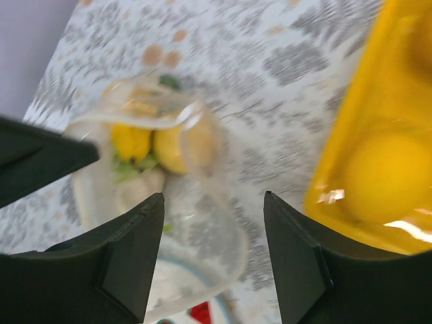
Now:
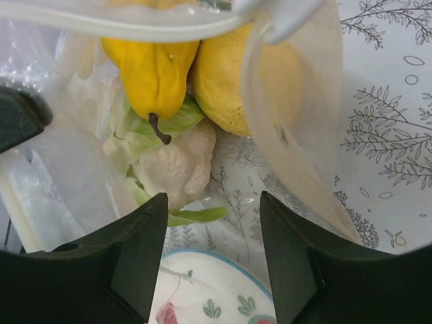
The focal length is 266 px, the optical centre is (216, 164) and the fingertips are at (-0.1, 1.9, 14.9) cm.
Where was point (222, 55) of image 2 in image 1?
[168, 131]
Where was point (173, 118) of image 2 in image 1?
[142, 161]
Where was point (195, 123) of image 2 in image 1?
[153, 165]
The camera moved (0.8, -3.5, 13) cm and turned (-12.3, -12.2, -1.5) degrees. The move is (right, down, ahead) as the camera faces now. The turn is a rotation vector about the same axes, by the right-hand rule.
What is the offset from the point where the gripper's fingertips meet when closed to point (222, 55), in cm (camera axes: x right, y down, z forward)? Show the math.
Same point in image 1: (168, 131)
Lens distortion: small, but the shift is too small to rely on once the turn is undone
Depth by eye: about 15.9 cm
Right of the camera = (x - centre x) * depth / focal length = (222 - 216) * 15.9 / 266 = 0.4 cm
Down from the camera = (y - centre y) * depth / focal length = (55 - 164) * 15.9 / 266 = -6.5 cm
From the fingertips = (right, down, depth) - fingertips = (0.4, -6.5, 15.9) - (-0.1, 1.9, 14.9) = (0.5, -8.4, 1.0) cm
Between the fingers? no
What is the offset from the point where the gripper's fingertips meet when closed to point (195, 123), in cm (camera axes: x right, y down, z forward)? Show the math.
Same point in image 1: (153, 165)
Lens distortion: small
Without the rotation = (153, 165) rotated by (12.3, 12.2, 1.5) degrees = (211, 107)
Parallax in x = 211 - 195 = 16 px
Pixels from centre = 211 - 216 = -5 px
Depth = (focal length * move right - pixels from centre * move ahead) / parallax = (266 * 0.8 - (-5) * 13) / 16 = (212.8 - (-65)) / 16 = 277.8 / 16 = 17.4 cm
Right of the camera = (x - centre x) * depth / focal length = (195 - 216) * 17.4 / 266 = -1.4 cm
Down from the camera = (y - centre y) * depth / focal length = (123 - 164) * 17.4 / 266 = -2.7 cm
From the fingertips = (right, down, depth) - fingertips = (-1.4, -2.7, 17.4) - (-0.1, 1.9, 14.9) = (-1.3, -4.6, 2.5) cm
Between the fingers? no
